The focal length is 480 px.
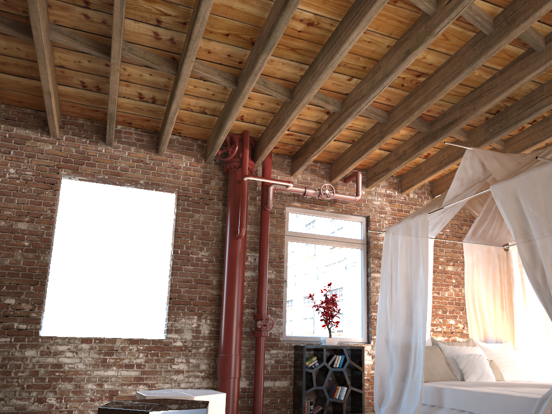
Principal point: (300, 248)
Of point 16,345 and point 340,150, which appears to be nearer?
point 16,345

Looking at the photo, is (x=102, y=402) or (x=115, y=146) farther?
(x=115, y=146)

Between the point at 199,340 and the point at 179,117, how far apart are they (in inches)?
103

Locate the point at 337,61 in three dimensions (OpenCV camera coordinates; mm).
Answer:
(322, -1611, 4110)

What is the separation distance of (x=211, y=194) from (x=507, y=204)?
3.57 meters

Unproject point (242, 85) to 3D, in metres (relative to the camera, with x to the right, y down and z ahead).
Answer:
(-0.56, -1.56, 4.56)

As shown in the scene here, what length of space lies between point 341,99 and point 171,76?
178cm

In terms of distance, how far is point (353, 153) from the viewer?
20.0ft

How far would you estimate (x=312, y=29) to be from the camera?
4113mm

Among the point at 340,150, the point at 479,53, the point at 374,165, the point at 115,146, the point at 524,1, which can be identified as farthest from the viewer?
the point at 374,165

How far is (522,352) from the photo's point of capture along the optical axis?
551 cm

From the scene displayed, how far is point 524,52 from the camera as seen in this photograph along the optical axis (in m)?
4.40

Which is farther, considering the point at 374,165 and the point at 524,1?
the point at 374,165

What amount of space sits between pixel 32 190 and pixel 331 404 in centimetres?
434

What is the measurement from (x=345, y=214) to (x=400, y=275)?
2.12 metres

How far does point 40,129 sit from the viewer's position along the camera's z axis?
5.34 metres

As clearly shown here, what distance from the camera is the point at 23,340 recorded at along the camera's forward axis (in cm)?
489

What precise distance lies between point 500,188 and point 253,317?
10.3ft

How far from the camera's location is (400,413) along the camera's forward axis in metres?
4.46

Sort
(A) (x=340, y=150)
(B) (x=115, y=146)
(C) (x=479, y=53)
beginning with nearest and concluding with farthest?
(C) (x=479, y=53) < (B) (x=115, y=146) < (A) (x=340, y=150)

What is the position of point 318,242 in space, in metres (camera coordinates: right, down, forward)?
(0.25, -0.08, 6.51)

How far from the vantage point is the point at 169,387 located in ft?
17.5

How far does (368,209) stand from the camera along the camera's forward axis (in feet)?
22.4
